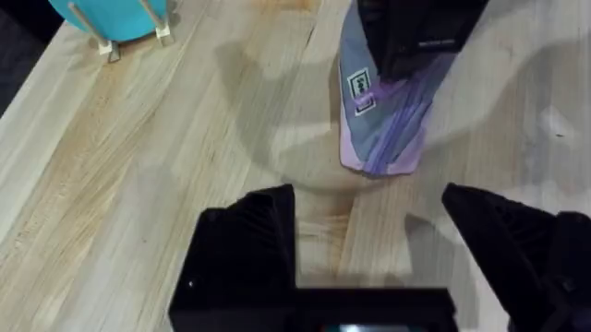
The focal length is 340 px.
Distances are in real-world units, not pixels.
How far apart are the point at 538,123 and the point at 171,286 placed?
371 mm

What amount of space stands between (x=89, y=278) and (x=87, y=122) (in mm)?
168

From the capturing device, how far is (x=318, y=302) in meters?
0.080

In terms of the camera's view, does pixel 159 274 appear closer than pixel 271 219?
No

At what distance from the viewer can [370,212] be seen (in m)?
0.303

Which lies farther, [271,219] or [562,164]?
[562,164]

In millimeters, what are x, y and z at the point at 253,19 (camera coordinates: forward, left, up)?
(396, 46, 176)

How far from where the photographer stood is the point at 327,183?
316mm

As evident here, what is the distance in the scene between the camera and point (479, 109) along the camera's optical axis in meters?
0.329

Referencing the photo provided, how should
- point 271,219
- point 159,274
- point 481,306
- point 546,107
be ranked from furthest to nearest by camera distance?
1. point 546,107
2. point 159,274
3. point 481,306
4. point 271,219

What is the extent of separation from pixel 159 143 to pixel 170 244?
4.23 inches

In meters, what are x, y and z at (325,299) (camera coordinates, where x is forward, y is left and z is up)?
(0.080, -0.008, -0.031)

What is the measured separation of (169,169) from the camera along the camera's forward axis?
33.7 centimetres

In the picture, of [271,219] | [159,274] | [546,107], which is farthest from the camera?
[546,107]

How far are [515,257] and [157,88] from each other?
0.361 meters

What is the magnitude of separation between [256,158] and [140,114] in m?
0.141

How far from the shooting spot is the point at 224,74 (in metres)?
0.372

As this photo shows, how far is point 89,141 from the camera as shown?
1.175ft

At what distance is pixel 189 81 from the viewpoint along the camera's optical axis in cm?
37.3

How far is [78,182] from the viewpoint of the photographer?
0.342m

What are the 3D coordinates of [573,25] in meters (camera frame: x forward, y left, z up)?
(0.353, -0.295, 0.152)

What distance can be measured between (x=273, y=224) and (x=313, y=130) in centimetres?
22.8

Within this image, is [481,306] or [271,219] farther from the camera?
[481,306]
